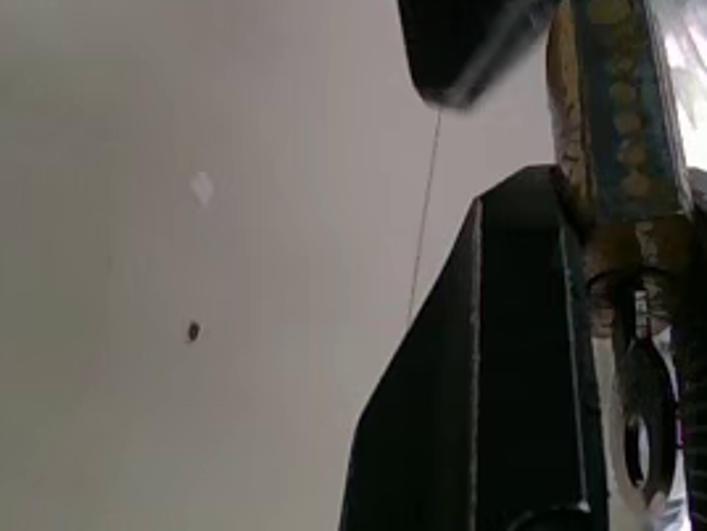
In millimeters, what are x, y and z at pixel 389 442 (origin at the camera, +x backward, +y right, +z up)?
(-68, 2, -11)

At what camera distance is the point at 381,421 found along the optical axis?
0.228 feet

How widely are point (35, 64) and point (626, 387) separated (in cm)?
12.5

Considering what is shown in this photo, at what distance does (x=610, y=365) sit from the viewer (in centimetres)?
8.6

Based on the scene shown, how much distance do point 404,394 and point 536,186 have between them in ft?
0.092

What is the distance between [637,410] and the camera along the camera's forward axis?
0.270 ft

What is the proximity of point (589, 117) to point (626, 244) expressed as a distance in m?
0.012

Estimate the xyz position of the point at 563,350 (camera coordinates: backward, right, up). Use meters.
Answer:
(-0.072, 0.014, -0.006)

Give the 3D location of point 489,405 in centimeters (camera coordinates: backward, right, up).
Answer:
(-6.7, 0.9, -0.9)

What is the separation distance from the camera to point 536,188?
0.090 metres

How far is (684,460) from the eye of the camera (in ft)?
0.257

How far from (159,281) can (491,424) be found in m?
0.145

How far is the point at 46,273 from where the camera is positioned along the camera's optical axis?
0.175 metres

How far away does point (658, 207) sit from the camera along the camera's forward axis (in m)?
0.083

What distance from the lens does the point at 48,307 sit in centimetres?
17.6

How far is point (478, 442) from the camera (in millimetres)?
65
